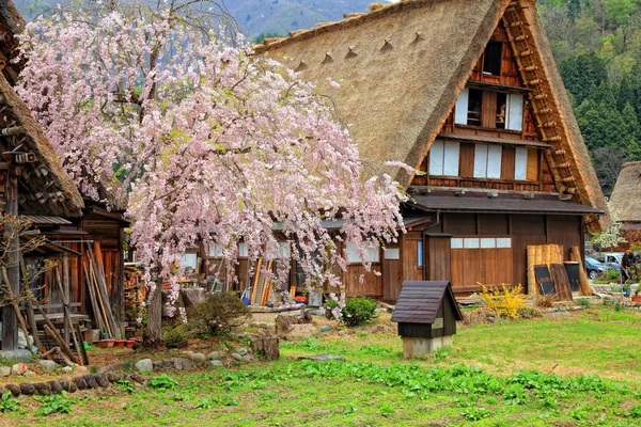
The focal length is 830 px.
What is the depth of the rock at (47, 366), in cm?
1326.6
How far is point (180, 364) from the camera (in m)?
14.801
